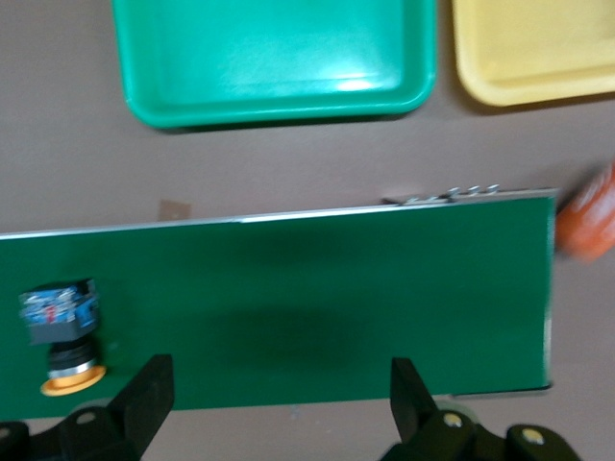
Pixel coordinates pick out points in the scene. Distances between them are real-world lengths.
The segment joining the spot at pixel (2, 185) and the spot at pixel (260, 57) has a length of 10.4 inches.
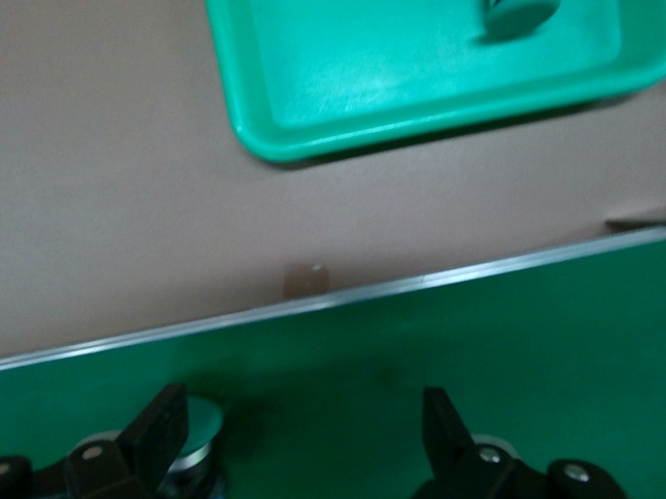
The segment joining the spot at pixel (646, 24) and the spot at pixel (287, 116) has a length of 8.2 inches.
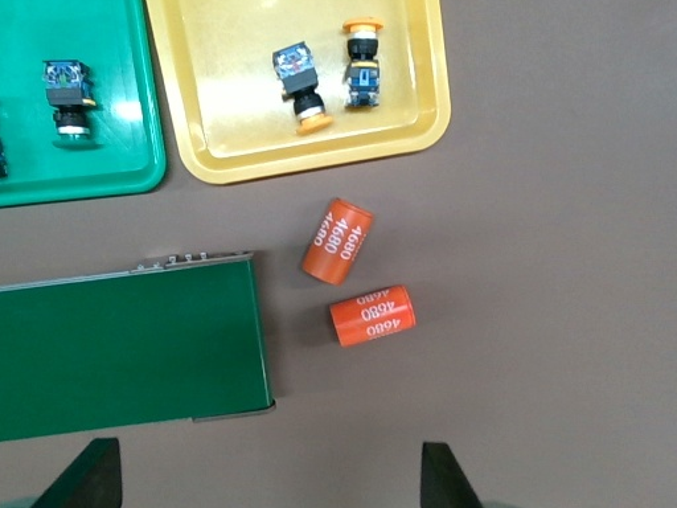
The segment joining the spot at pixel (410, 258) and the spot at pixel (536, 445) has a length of 11.0 inches.
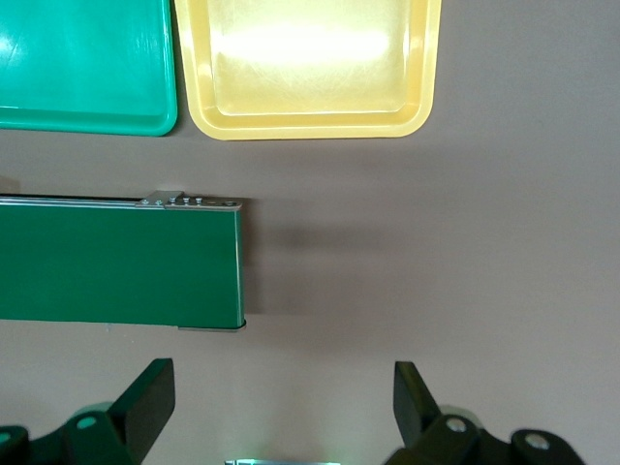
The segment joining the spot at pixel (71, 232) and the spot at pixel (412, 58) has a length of 16.6 inches.
